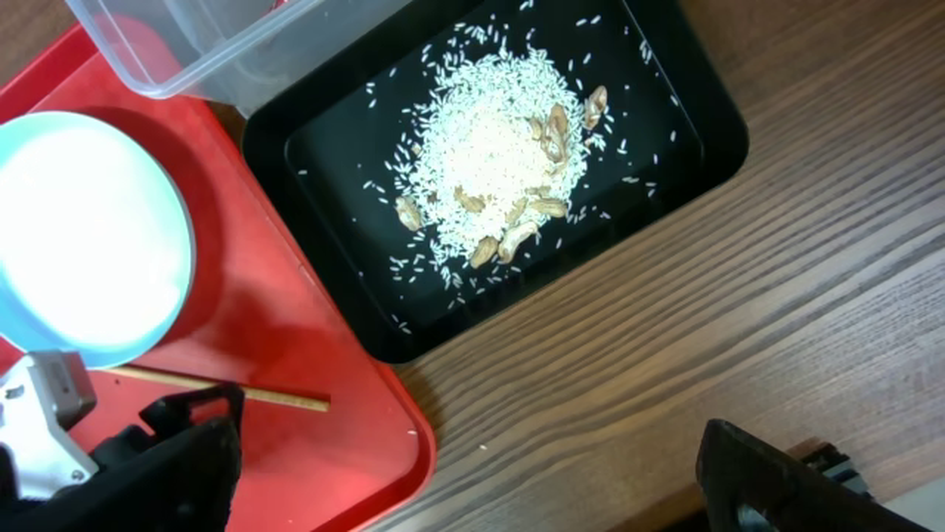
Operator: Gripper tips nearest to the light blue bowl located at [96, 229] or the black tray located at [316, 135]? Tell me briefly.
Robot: Should be the black tray.
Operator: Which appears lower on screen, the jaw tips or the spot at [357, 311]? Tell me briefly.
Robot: In the image, the jaw tips appear lower than the spot at [357, 311].
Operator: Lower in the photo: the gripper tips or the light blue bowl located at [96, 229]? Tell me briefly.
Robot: The gripper tips are lower in the photo.
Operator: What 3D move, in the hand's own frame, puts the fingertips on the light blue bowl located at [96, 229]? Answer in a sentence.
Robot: Move the gripper 278 mm left, 52 mm down and 258 mm forward.
